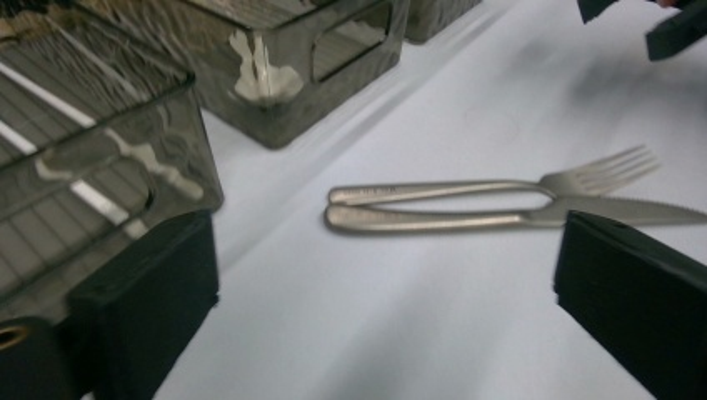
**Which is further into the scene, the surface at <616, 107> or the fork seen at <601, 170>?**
The surface at <616, 107>

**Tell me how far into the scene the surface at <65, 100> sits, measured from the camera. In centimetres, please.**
Approx. 24.5 centimetres

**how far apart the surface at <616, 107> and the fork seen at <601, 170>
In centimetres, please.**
Approx. 8.6 centimetres

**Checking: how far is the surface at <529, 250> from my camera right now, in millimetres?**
Approx. 196 millimetres

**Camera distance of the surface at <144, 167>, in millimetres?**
Approx. 144 millimetres

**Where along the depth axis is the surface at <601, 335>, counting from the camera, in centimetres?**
Approx. 7.7 centimetres

